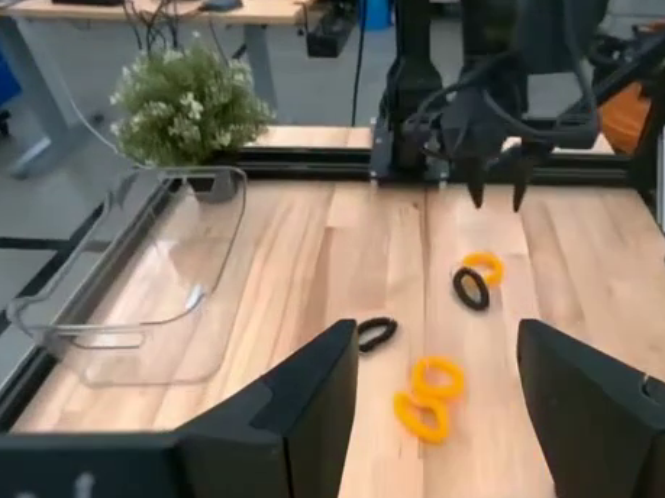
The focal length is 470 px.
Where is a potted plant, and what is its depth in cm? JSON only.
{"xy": [196, 113], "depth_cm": 56.8}
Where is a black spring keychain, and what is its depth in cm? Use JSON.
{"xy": [478, 303], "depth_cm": 55.0}
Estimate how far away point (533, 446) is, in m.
0.426
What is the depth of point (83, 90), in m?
2.935
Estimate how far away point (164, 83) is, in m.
0.566
